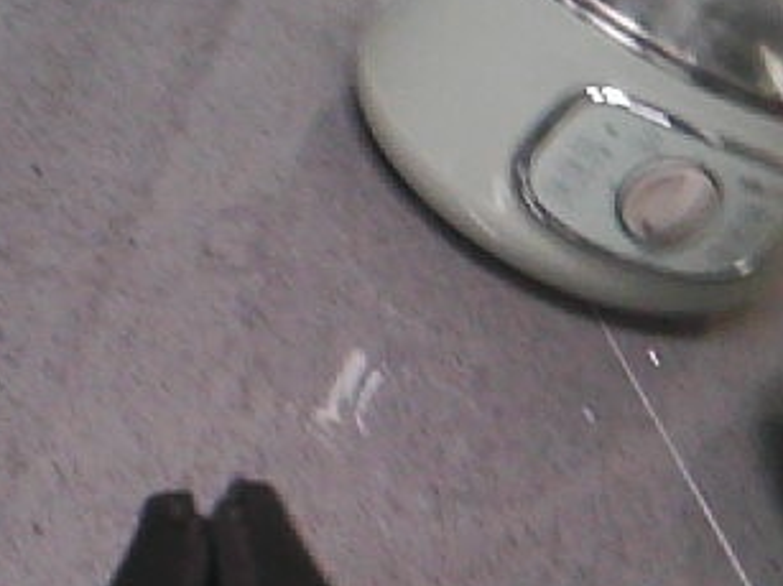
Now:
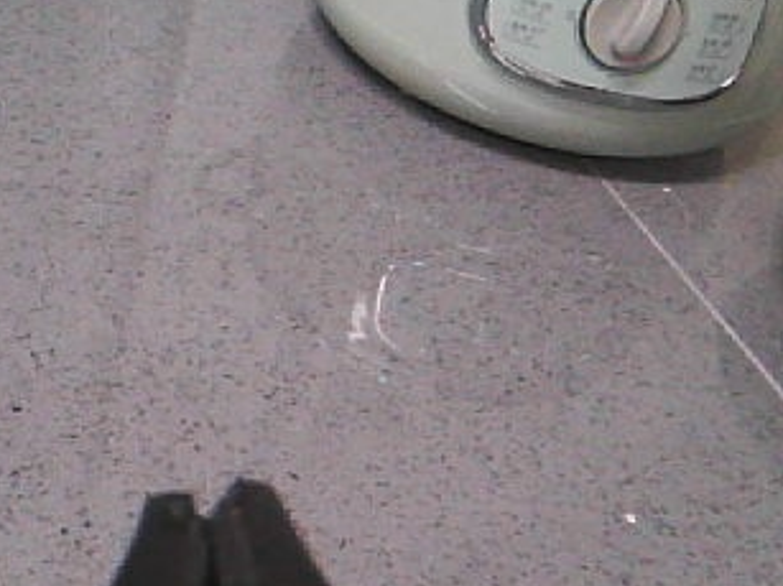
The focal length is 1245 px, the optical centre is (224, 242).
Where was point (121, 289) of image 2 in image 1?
[144, 403]
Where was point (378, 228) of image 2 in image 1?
[392, 360]
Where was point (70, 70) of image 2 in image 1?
[111, 141]
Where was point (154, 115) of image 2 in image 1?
[189, 205]
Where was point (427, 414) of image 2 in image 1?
[421, 577]
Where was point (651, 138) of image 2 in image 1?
[658, 300]
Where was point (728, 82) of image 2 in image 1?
[742, 263]
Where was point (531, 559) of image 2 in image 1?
out of view
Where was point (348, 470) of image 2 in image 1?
out of view
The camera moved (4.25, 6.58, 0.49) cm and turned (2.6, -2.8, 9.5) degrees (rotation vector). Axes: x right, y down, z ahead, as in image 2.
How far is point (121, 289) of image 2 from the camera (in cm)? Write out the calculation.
In image 1: (144, 403)
Lens distortion: small
Without the rotation = (144, 403) rotated by (-2.6, 2.8, -9.5) degrees = (237, 466)
Disparity in y = 466 − 289 = 177 px
Pixels from centre = 466 − 242 = 224 px
Depth = (focal length × move down − pixels from centre × move ahead) / disparity = (1245 × 6.58 − 224 × 0.49) / 177 = (8192.1 − 109.76) / 177 = 8082.34 / 177 = 45.7 cm
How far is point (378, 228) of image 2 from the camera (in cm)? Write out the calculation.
In image 1: (392, 360)
Lens distortion: small
Without the rotation = (392, 360) rotated by (-2.6, 2.8, -9.5) degrees = (477, 383)
Disparity in y = 383 − 228 = 155 px
Pixels from centre = 383 − 242 = 141 px
Depth = (focal length × move down − pixels from centre × move ahead) / disparity = (1245 × 6.58 − 141 × 0.49) / 155 = (8192.1 − 69.09) / 155 = 8123.01 / 155 = 52.4 cm
